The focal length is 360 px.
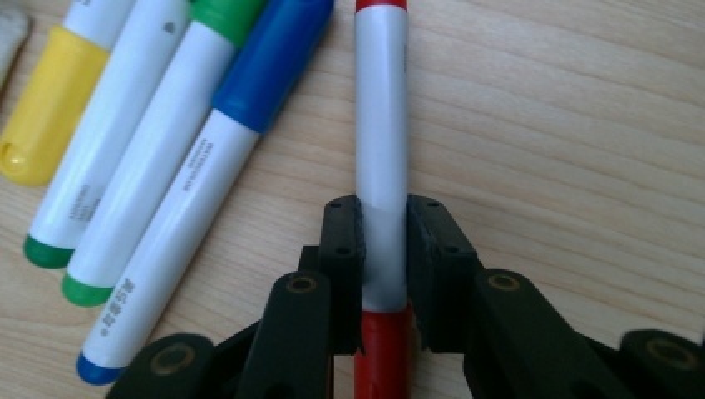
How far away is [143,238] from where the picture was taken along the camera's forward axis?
103 millimetres

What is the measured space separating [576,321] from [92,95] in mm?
157

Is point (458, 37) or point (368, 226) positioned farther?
point (458, 37)

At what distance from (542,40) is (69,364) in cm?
18.3

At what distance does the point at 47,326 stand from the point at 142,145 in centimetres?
7.4

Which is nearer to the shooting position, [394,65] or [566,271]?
[394,65]

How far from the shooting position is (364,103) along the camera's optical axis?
84mm

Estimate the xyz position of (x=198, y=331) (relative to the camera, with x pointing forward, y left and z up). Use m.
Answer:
(0.116, 0.049, -0.043)

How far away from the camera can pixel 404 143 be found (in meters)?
0.085

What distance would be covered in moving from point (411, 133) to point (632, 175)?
6.7 centimetres

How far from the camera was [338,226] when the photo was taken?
77 mm

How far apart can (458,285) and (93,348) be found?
0.104 metres

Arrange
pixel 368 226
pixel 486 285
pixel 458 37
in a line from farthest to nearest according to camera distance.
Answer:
pixel 458 37 > pixel 368 226 > pixel 486 285

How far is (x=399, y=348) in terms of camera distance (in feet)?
0.281

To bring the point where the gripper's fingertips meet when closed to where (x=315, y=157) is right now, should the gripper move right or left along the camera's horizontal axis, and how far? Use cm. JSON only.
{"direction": "left", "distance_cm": 2.0}

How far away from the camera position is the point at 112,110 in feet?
0.332

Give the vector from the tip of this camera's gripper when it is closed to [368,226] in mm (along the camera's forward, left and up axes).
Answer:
(-27, 5, 0)

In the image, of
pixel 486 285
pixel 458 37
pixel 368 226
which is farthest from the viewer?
pixel 458 37

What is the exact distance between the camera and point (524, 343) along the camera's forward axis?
5.2 cm

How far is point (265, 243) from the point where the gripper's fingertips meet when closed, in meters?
0.037

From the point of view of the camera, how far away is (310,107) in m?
0.111

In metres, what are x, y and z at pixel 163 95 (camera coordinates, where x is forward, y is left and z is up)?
(0.100, 0.052, 0.029)

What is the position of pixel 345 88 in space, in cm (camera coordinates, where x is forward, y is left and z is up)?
(11.1, 0.2, 3.4)

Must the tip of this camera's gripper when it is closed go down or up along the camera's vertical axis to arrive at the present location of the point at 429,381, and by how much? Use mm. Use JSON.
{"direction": "down", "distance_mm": 51}

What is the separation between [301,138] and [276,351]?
0.073 metres

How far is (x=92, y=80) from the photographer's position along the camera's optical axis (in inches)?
4.06

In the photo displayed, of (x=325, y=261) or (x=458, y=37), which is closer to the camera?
(x=325, y=261)
